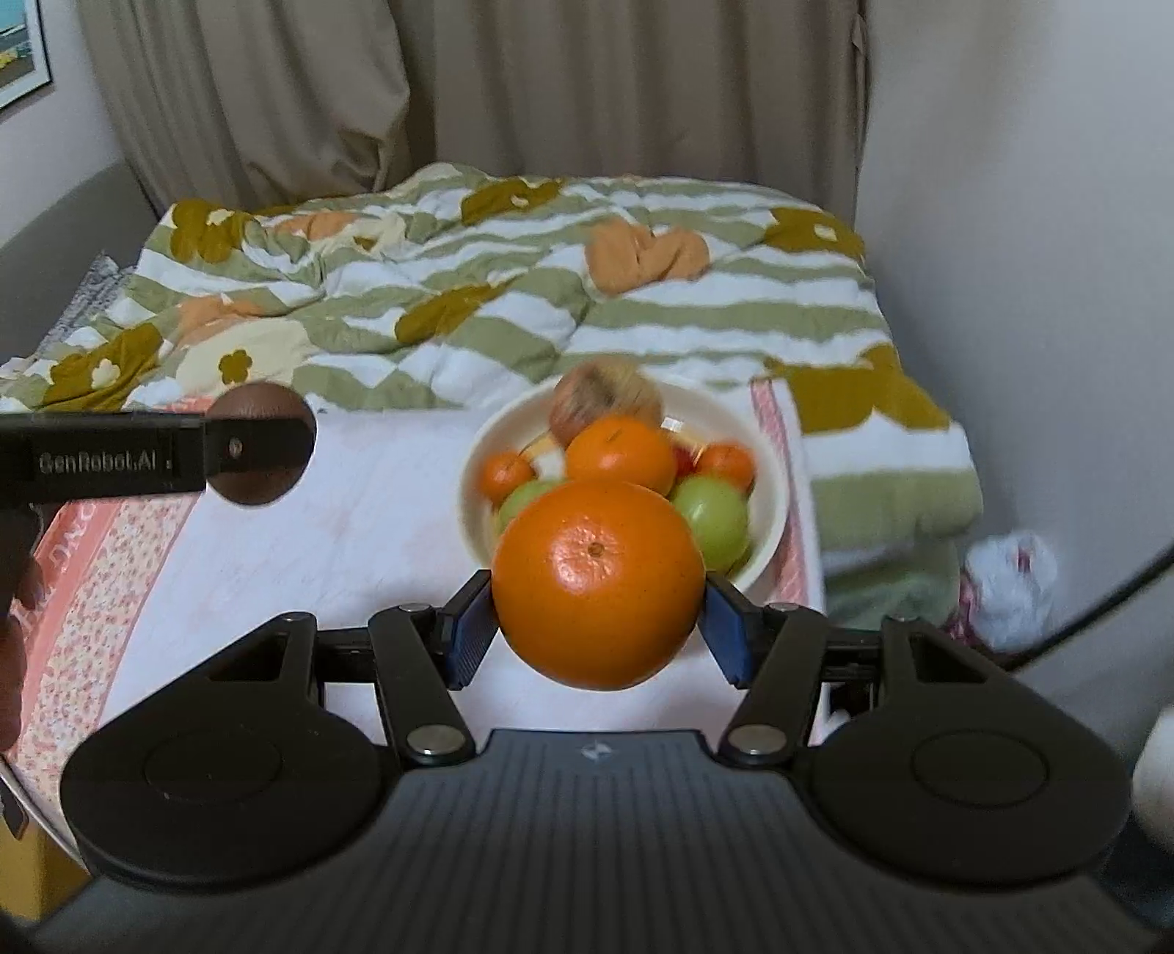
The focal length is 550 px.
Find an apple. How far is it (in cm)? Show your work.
Position in the image: (606, 393)
Opposite edges: (550, 409), (655, 384)
Span in pixels = sqrt((655 - 550)**2 + (409 - 384)**2) = 108 px
Physical span ~ 6.7 cm
Depth = focal length * physical span / span in pixels = 550 * 6.7 / 108 = 34.1 cm
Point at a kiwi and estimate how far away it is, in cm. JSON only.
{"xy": [260, 401], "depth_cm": 18.1}
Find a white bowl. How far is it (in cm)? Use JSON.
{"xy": [771, 470], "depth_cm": 32.2}
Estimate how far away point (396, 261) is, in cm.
98.3
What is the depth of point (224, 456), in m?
0.134
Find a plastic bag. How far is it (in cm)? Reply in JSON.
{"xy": [1013, 580], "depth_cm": 54.0}
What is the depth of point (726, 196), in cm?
108.9
